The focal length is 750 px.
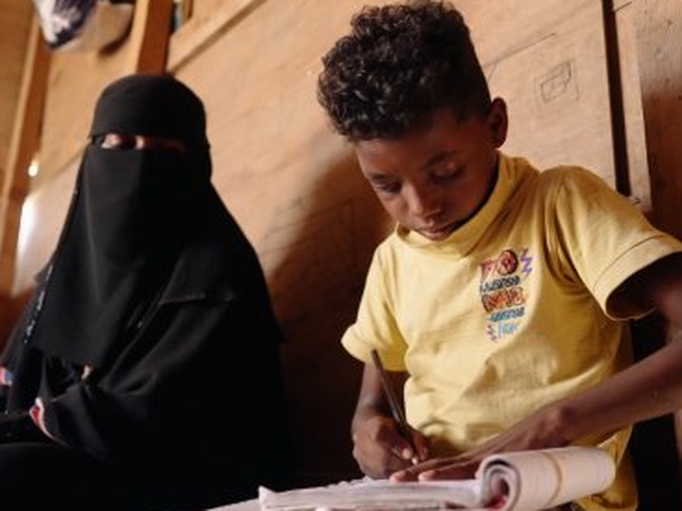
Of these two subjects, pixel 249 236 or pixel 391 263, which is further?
pixel 249 236

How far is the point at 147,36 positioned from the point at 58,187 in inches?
35.1

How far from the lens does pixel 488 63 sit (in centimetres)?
144

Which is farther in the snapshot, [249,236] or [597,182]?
[249,236]

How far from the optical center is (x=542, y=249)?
1.00 meters

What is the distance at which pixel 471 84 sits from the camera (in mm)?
1034

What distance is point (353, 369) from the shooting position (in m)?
1.63

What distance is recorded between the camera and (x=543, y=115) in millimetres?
1308

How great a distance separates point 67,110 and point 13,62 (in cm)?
54

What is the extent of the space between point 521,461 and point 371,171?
1.62 feet

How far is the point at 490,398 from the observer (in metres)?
1.02

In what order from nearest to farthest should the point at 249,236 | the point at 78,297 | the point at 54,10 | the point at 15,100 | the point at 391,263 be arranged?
the point at 391,263, the point at 78,297, the point at 249,236, the point at 54,10, the point at 15,100

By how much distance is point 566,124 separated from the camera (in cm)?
126

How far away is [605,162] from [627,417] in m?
0.50

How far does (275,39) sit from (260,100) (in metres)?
0.18

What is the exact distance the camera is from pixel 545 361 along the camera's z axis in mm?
974

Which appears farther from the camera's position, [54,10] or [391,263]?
[54,10]

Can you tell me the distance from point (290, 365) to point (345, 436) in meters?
0.29

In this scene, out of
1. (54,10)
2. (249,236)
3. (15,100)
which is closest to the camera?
(249,236)

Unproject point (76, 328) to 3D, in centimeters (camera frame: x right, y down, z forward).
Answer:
(-59, 16, 166)

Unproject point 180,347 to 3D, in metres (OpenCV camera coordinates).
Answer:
(-0.31, 0.18, 1.46)

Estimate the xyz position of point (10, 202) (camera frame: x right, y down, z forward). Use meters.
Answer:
(-1.53, -0.24, 3.44)

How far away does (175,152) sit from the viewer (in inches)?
68.7
